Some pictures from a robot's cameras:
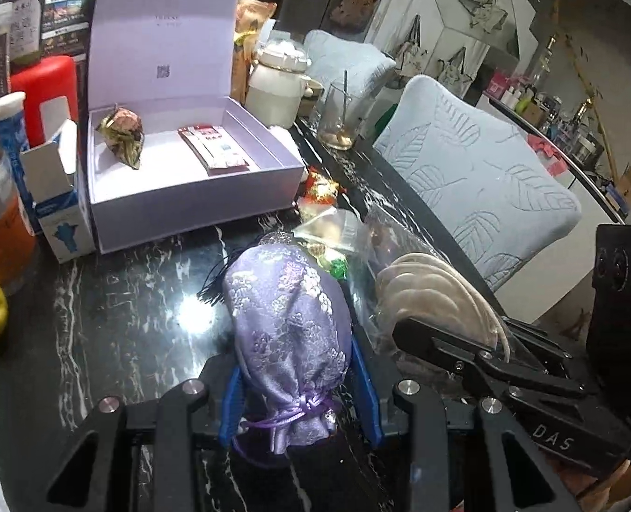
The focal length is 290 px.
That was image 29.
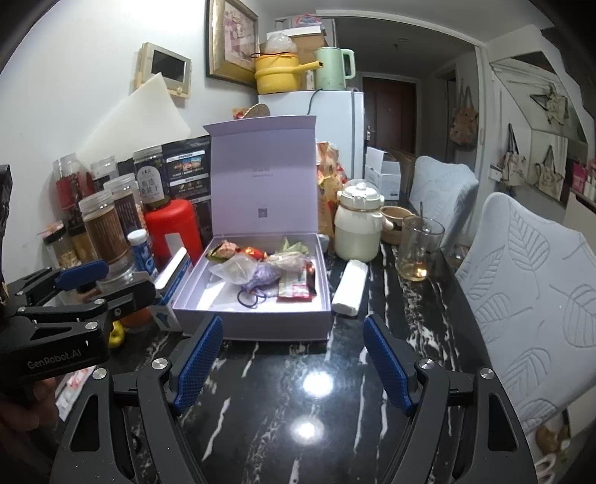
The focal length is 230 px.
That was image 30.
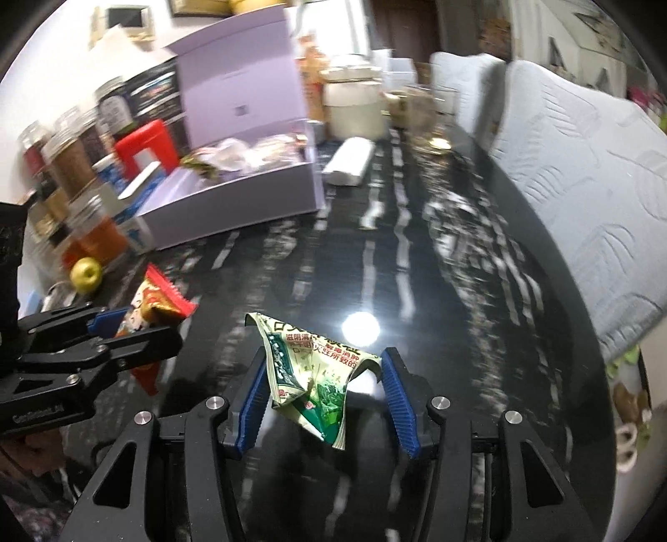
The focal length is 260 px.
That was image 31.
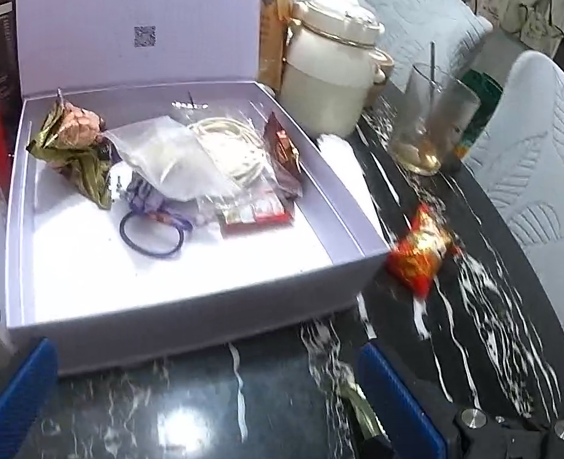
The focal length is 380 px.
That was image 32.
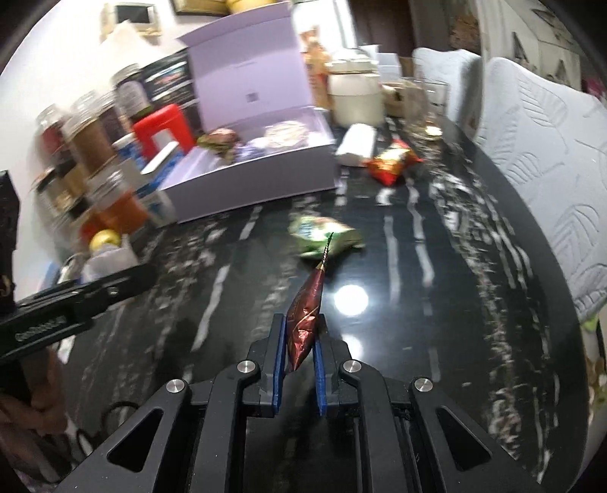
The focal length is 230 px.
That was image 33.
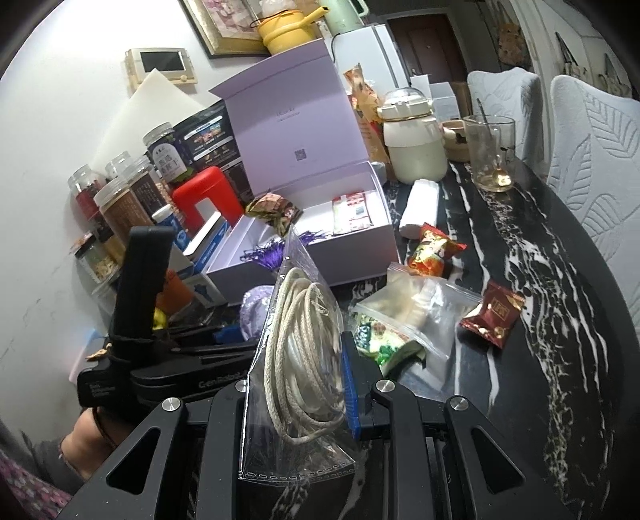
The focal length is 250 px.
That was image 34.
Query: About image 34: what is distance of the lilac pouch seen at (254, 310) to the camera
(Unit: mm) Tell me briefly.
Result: Depth: 211 mm.
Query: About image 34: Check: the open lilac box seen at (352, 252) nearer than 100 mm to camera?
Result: no
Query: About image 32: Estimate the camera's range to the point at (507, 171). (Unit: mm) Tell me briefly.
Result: It's about 464 mm away.
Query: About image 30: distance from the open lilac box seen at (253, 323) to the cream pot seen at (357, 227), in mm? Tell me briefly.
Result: approx 257 mm
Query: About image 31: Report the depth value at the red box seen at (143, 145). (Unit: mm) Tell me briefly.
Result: Roughly 280 mm from the viewpoint.
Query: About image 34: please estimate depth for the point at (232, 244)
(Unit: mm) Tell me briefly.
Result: Looks like 347 mm.
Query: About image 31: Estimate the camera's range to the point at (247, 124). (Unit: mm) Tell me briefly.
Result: 372 mm.
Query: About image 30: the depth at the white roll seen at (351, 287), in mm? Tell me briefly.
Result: 377 mm, roughly.
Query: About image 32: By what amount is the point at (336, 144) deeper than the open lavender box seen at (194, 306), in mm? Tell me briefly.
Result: The point at (336, 144) is 197 mm farther back.
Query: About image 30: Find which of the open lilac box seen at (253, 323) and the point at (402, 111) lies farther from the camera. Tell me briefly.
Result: The farther one is the point at (402, 111).
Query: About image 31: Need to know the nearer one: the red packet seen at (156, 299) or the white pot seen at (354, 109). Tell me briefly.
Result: Should be the red packet.
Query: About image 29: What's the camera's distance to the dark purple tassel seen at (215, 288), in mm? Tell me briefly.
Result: Looks like 234 mm.
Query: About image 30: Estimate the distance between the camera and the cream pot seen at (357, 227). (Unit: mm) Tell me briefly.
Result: The depth is 416 mm.
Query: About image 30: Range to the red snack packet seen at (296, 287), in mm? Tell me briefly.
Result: Close to 391 mm.
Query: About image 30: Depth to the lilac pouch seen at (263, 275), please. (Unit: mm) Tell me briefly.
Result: Close to 392 mm.
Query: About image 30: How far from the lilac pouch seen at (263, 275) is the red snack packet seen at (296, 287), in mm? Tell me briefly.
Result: About 60 mm, straight-line.
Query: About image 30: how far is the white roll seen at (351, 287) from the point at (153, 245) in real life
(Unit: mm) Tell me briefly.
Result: Roughly 356 mm in a straight line.
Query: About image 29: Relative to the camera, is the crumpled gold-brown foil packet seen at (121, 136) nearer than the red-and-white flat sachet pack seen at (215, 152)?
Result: yes
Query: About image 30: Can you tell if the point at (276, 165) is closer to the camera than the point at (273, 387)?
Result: no
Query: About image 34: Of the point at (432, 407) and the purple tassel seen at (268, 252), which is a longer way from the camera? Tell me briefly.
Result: It would be the purple tassel seen at (268, 252).
